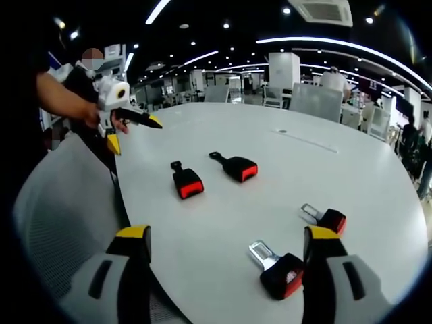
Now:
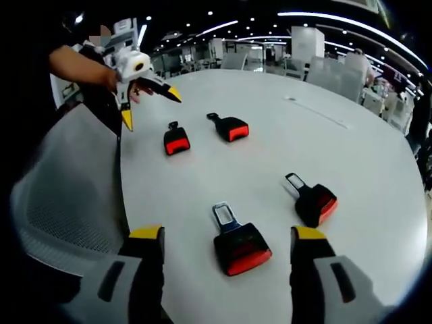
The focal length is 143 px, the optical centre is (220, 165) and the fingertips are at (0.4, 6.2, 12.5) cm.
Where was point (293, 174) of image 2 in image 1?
[307, 204]
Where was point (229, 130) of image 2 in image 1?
[241, 171]
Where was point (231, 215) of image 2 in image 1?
[269, 250]
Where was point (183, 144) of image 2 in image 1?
[197, 187]
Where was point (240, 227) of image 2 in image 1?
[281, 258]
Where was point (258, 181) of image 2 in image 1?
[279, 216]
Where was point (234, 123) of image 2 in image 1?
[243, 164]
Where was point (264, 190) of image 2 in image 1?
[286, 223]
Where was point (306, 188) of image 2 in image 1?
[320, 214]
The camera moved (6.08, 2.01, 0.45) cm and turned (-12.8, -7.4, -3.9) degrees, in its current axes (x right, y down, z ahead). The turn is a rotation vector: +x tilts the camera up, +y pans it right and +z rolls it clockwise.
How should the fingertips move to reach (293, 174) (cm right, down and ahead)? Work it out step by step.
Same point in image 1: (307, 204)
Lens distortion: too large to triangulate
Estimated depth ≈ 19.0 cm
Right of the camera ≈ 10.8 cm
Down from the camera ≈ 1.4 cm
From the fingertips = (right, down, depth) - fingertips = (10.8, 1.4, 19.0) - (0.4, 6.2, 12.5) = (10.4, -4.8, 6.5) cm
Would closing now pinch that exact spot? no
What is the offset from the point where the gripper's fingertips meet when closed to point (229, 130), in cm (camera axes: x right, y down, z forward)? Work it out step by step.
Same point in image 1: (241, 171)
Lens distortion: small
Corrected for the turn = (241, 171) rotated by (12.8, 7.4, 3.9) degrees = (262, 141)
Shift in x = 262 - 229 = 33 px
Pixels from centre = 262 - 220 = 42 px
Depth = (focal length · move right - pixels from centre · move ahead) / shift = (143 · 6.08 - 42 · 0.45) / 33 = (869.44 - 18.9) / 33 = 850.54 / 33 = 25.8 cm
Right of the camera = (x - centre x) · depth / focal length = (229 - 220) · 25.8 / 143 = 1.6 cm
Down from the camera = (y - centre y) · depth / focal length = (130 - 165) · 25.8 / 143 = -6.3 cm
From the fingertips = (right, down, depth) - fingertips = (1.6, -6.3, 25.8) - (0.4, 6.2, 12.5) = (1.2, -12.5, 13.3) cm
Would closing now pinch that exact spot? no
